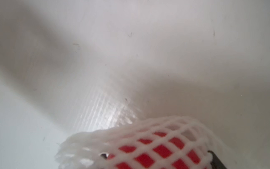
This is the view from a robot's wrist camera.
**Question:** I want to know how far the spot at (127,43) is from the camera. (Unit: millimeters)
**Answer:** 119 millimeters

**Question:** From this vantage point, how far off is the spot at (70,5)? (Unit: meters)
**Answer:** 0.132 meters

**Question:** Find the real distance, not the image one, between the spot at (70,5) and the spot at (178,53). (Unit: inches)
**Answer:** 4.1 inches

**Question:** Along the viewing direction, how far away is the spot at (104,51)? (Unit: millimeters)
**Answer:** 126 millimeters

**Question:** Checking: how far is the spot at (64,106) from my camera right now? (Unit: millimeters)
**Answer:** 148 millimeters

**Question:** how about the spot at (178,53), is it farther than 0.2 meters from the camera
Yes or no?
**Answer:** no

